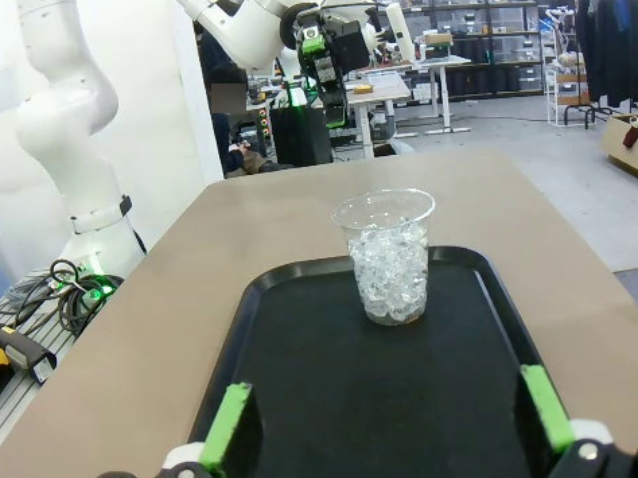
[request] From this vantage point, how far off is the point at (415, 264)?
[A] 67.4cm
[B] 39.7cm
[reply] B
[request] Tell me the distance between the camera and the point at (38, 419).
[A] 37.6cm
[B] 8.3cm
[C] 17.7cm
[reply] A
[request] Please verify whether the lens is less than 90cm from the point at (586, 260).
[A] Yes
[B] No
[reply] A
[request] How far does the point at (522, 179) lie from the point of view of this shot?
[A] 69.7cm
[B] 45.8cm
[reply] A
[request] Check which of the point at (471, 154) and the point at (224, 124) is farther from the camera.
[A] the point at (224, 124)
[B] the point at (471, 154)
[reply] A
